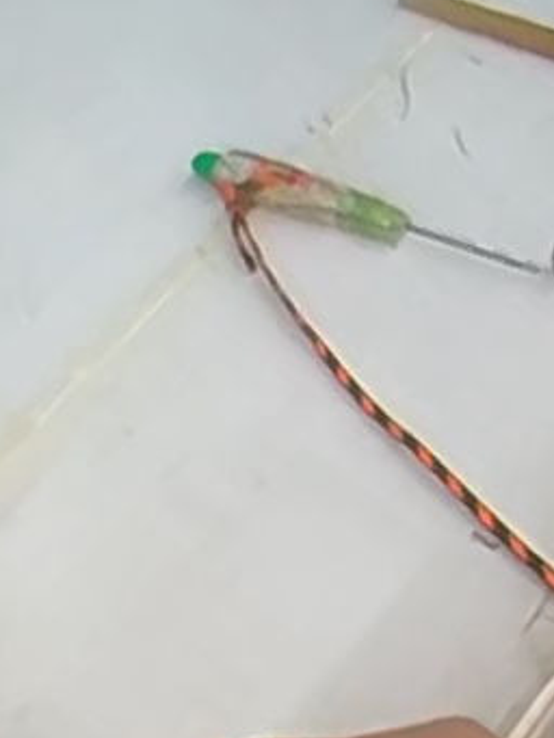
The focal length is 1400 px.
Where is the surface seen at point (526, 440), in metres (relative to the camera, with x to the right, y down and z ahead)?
(0.064, 0.018, 0.358)

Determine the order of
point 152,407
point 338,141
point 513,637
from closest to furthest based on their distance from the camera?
point 513,637, point 152,407, point 338,141

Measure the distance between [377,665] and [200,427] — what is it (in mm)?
81

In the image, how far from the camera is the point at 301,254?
0.40 m

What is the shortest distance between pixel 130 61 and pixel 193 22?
2.6cm

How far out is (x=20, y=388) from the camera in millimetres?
393

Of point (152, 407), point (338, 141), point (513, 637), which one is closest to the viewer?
point (513, 637)

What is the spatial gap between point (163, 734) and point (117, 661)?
0.074 ft

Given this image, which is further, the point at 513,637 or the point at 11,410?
the point at 11,410

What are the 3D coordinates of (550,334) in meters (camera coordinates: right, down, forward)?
(0.074, -0.009, 0.376)

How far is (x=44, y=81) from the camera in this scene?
460mm

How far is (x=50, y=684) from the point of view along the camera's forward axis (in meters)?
0.35

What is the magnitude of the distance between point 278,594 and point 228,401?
56mm

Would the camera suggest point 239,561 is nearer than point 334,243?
Yes

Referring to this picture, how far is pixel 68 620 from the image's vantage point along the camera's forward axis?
0.36m

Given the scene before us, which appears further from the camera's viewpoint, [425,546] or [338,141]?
[338,141]

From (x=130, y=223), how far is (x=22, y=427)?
2.74 inches

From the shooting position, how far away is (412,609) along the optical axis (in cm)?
34.2

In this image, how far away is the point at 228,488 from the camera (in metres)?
0.37

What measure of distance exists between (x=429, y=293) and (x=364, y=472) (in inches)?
2.29

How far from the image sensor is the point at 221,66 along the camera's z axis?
0.45 m

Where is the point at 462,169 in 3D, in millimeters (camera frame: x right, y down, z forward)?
(55, -59, 414)

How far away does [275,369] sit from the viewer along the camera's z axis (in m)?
0.38
